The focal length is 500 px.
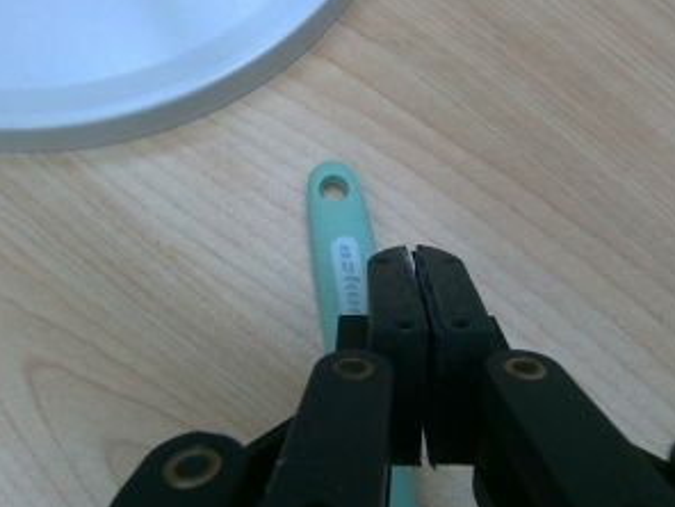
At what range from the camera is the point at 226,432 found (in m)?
0.12

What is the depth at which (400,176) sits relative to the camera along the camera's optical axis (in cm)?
14.0

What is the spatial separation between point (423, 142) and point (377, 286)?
0.230ft

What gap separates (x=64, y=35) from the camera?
13.8 cm

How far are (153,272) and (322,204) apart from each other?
1.87 inches

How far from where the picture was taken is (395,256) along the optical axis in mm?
97

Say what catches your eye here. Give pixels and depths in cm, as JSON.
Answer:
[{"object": "teal handle", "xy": [340, 240], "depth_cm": 12.9}]

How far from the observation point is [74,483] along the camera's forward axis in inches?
4.76

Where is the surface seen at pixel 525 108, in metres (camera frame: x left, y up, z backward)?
(-0.057, 0.044, -0.146)

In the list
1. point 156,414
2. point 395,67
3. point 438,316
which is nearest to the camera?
point 438,316

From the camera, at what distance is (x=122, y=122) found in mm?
134

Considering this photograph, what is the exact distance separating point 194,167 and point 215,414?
0.07 meters

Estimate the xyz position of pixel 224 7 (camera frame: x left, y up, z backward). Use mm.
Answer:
(31, 69, -140)

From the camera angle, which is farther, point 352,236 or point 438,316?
point 352,236

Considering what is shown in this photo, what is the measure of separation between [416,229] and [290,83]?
0.06 metres

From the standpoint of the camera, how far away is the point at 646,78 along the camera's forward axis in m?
0.15

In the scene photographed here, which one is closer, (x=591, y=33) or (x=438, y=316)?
(x=438, y=316)

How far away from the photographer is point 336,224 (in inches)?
5.13
